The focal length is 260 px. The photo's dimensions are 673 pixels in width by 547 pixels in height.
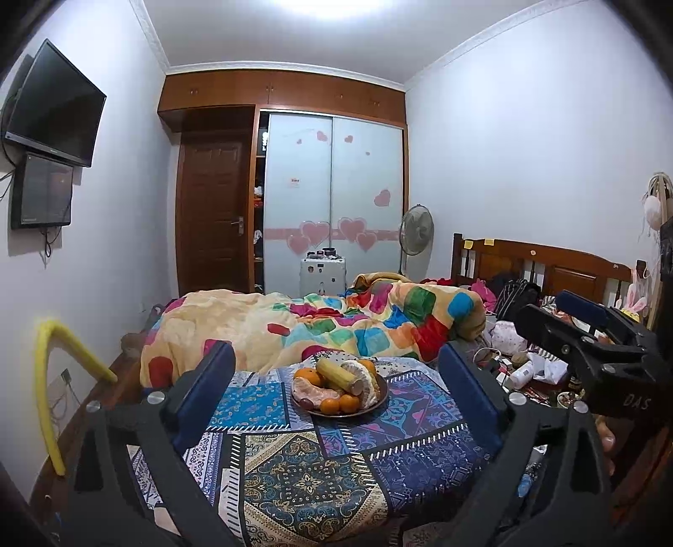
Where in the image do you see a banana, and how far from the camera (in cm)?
[337,375], 44.6 cm

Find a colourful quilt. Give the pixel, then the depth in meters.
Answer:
[337, 324], 0.971 meters

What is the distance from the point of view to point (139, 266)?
68.42 inches

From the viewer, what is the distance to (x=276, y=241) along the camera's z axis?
2277 millimetres

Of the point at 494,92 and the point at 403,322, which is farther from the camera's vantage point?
the point at 494,92

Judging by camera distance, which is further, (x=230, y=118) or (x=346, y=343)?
(x=230, y=118)

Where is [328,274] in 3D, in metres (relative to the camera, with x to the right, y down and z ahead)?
(-0.069, 0.020, 2.044)

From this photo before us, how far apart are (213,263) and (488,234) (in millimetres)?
2684

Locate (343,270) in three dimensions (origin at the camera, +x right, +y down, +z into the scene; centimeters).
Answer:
(4.4, -1.0, 206.0)

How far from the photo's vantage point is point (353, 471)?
281 millimetres

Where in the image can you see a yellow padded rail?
[41, 378]

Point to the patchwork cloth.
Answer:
(311, 476)

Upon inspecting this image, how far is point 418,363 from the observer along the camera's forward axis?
782 millimetres

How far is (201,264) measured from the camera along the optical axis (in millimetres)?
2633

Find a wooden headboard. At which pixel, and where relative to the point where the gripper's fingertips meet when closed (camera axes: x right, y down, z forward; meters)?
(547, 269), offset (1.182, -0.044, 0.971)

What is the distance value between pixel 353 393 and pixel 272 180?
2.134 m

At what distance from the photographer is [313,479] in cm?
26.5

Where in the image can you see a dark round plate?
(383, 390)

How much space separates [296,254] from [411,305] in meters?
1.518

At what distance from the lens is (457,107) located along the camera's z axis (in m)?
1.646

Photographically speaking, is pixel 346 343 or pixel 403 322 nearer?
pixel 346 343

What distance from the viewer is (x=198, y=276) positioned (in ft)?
8.663

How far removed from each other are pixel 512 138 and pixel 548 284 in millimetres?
938
